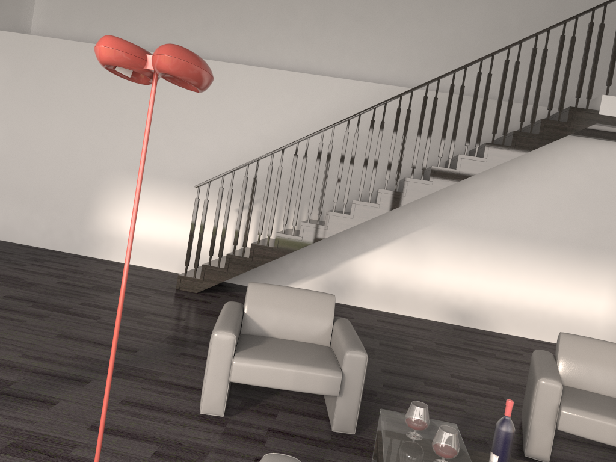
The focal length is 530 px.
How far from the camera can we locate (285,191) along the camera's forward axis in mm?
7286

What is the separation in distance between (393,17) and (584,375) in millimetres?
6005

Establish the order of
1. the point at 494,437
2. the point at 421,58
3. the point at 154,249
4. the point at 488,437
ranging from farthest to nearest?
1. the point at 421,58
2. the point at 154,249
3. the point at 488,437
4. the point at 494,437

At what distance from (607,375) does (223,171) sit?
520cm

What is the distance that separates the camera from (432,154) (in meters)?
7.06

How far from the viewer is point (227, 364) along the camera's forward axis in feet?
10.2

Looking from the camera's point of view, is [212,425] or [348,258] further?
[348,258]

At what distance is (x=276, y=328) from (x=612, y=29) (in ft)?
23.1

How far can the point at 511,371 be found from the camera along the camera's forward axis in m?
5.25

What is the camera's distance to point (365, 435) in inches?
129

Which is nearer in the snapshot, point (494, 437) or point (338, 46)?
point (494, 437)

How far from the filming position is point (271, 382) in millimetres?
3073

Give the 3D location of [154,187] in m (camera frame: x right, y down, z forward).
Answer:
(-2.15, -0.32, 7.49)

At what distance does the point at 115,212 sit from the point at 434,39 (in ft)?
17.5

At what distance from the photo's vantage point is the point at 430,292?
7094 mm

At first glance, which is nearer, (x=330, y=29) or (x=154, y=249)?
(x=154, y=249)

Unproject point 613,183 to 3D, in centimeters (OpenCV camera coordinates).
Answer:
(391, -35, 682)

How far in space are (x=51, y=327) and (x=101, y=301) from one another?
1.05 meters

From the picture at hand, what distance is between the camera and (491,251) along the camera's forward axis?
700 centimetres

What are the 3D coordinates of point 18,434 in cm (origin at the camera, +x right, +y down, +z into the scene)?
(-143, 111, 265)

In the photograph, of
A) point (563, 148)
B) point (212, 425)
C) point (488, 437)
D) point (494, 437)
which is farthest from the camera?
point (563, 148)

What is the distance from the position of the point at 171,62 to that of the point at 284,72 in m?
5.89

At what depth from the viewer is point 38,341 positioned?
13.0ft
